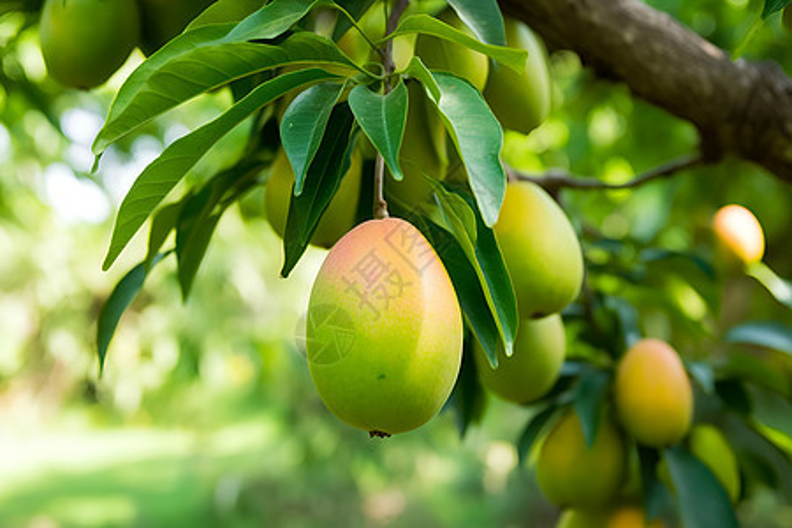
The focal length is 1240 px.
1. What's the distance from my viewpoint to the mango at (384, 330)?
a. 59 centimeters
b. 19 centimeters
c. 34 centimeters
a. 59 centimeters
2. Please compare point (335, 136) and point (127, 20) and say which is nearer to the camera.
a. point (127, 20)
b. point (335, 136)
b. point (335, 136)
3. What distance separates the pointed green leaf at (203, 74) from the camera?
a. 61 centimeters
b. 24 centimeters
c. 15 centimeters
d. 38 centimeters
a. 61 centimeters
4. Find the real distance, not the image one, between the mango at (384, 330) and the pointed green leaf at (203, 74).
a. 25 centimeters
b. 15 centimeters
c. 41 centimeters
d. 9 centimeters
b. 15 centimeters
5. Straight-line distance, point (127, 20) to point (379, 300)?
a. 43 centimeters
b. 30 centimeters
b. 30 centimeters
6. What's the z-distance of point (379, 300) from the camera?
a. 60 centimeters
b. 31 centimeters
a. 60 centimeters
